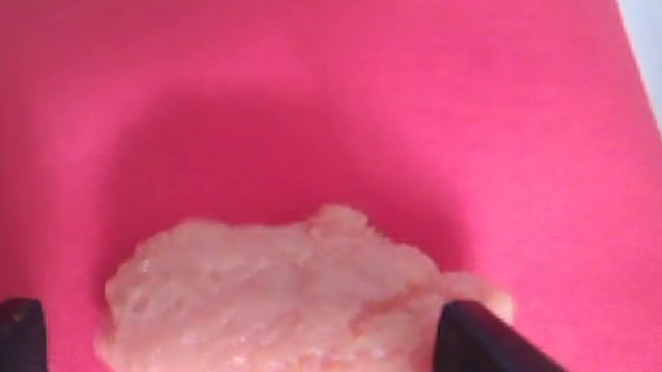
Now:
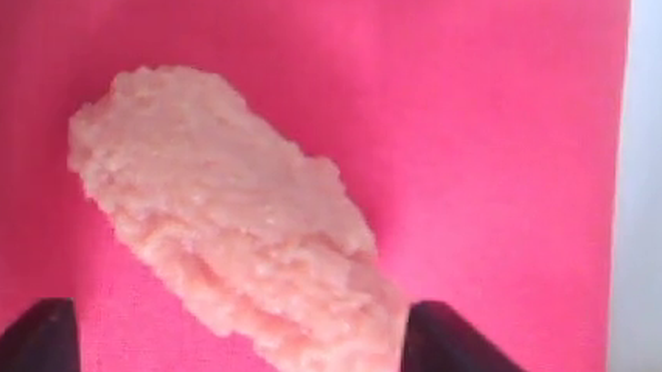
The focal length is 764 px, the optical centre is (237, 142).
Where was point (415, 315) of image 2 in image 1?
on the gripper
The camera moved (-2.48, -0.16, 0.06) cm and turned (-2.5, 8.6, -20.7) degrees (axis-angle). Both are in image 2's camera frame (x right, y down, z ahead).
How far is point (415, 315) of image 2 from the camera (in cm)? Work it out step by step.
Match in image 1: it moves with the camera, so can't triangulate
Depth ≈ 11.0 cm
